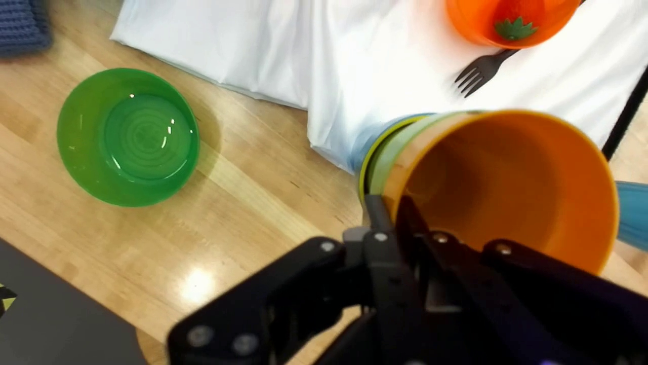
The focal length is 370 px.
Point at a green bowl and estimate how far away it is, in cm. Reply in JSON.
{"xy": [127, 131], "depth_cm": 36.5}
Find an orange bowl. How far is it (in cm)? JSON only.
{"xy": [478, 24], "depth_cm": 35.6}
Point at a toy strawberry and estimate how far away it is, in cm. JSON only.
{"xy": [525, 19], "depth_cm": 33.5}
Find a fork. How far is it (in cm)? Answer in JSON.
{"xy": [480, 71], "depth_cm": 37.3}
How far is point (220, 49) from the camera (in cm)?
35.8
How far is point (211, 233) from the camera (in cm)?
38.8
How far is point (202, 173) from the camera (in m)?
0.378
